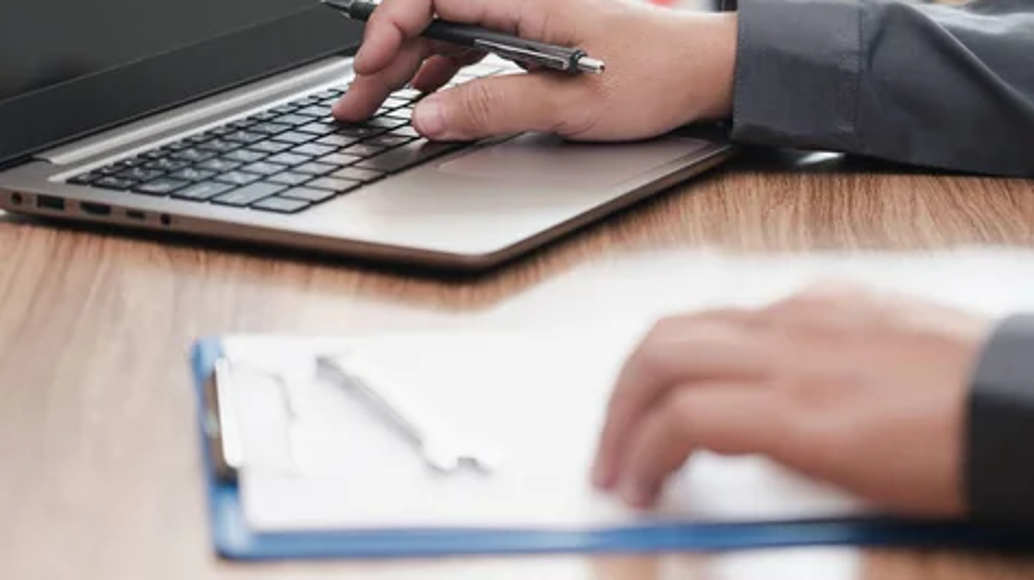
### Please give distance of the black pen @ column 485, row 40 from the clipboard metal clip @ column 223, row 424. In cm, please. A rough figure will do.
~40 cm

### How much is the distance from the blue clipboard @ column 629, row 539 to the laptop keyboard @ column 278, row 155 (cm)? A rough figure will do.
~47 cm

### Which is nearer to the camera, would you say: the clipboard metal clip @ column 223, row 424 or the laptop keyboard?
The clipboard metal clip

